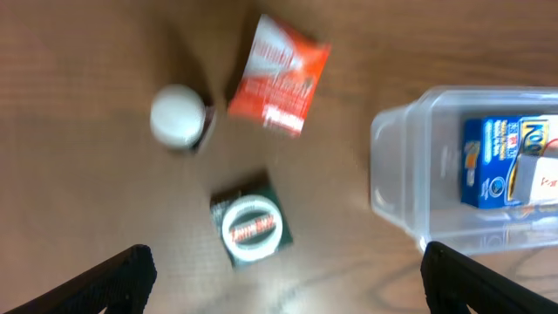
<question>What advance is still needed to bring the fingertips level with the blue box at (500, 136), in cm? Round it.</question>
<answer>21</answer>
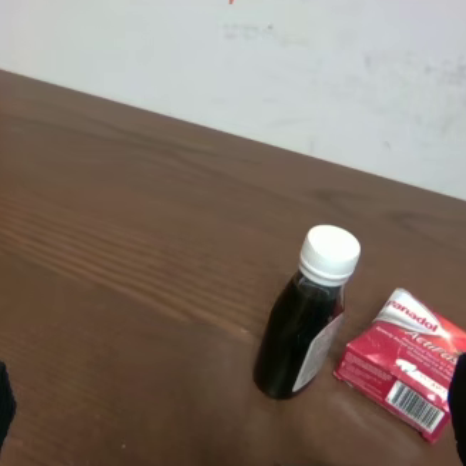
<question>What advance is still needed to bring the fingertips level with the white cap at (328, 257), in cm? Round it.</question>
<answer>13</answer>
